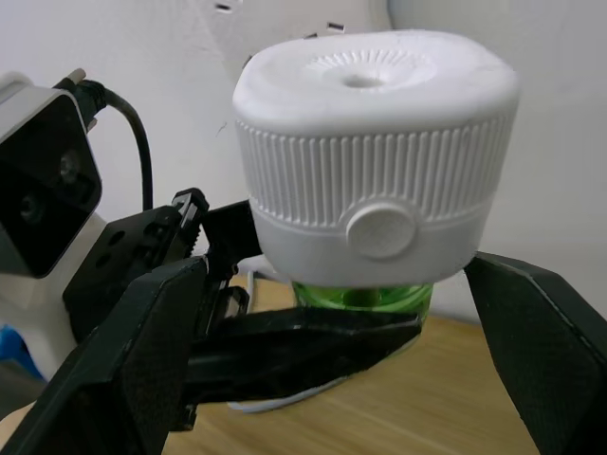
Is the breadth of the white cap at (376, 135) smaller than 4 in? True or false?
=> True.
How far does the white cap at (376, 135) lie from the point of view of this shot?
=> It's about 61 mm away.
